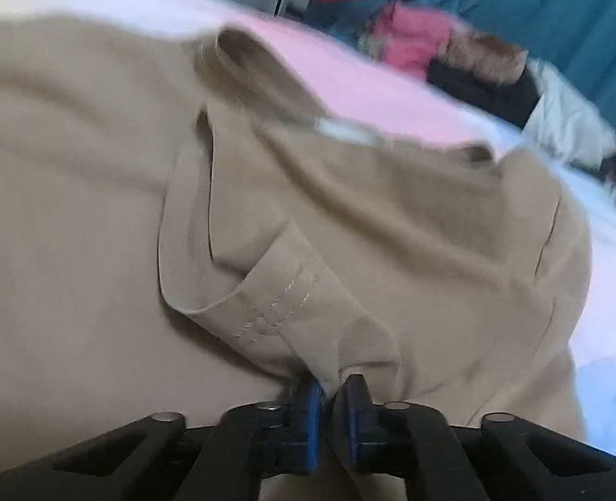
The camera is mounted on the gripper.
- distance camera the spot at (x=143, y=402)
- About 12.9 cm
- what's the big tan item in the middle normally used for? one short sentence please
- it's a piece of clothing, so it's for wearing.
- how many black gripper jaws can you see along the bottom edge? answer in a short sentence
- there are two black jaws.
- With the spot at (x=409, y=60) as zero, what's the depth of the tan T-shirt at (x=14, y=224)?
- About -91.9 cm
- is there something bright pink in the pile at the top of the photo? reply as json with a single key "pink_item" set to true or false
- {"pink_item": true}
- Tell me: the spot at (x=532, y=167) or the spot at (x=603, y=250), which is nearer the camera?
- The spot at (x=532, y=167)
